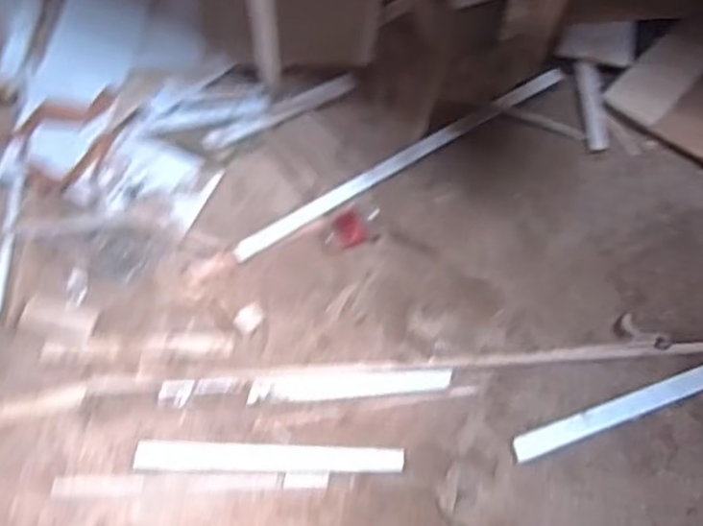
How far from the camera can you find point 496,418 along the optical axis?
1477 mm

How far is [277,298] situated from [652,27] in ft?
3.425

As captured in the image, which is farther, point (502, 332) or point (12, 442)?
point (502, 332)

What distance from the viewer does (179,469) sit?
1.420 meters

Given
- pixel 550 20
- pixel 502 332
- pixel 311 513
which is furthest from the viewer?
pixel 550 20

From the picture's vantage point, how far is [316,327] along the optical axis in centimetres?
154.8

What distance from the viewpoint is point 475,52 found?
1.730 m

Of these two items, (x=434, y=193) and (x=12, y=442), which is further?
(x=434, y=193)

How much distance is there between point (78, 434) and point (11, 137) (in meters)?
0.701

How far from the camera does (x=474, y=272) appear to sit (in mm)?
1615

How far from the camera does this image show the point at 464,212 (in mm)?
1672

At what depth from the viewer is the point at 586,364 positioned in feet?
4.977

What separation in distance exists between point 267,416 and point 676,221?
965mm

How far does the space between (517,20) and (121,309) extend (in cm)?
108.0

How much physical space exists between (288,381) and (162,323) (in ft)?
0.949

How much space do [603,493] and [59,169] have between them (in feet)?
4.329

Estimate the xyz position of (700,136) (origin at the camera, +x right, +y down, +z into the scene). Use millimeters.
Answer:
(785, -284, 1691)

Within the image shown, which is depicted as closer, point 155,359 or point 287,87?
point 155,359

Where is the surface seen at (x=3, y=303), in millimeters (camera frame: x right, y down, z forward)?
(-720, 84, 1556)

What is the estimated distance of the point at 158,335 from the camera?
154.0 cm

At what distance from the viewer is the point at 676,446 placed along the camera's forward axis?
1455mm

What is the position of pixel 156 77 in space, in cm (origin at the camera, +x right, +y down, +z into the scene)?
(-45.9, -43.6, 176.4)

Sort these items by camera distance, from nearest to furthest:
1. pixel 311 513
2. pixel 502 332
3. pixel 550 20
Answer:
pixel 311 513 < pixel 502 332 < pixel 550 20
